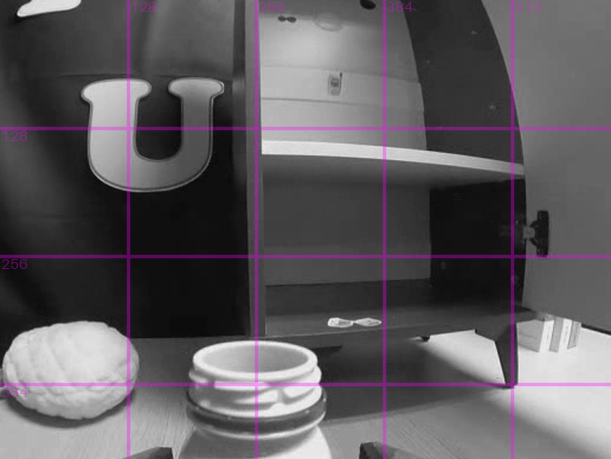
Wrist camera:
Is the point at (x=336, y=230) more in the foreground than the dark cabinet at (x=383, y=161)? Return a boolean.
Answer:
false
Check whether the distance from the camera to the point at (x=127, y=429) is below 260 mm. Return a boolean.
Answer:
false
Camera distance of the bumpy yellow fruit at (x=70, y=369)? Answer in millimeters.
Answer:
323 mm
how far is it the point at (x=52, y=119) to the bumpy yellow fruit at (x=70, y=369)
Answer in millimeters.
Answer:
610 mm
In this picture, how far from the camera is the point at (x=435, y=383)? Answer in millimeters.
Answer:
477 mm
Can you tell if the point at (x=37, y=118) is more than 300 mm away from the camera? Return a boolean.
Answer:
true
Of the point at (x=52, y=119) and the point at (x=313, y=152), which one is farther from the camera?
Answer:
the point at (x=52, y=119)
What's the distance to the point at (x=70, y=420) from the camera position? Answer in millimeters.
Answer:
324 mm
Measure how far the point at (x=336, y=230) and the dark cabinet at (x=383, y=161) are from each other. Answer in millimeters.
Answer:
262 mm
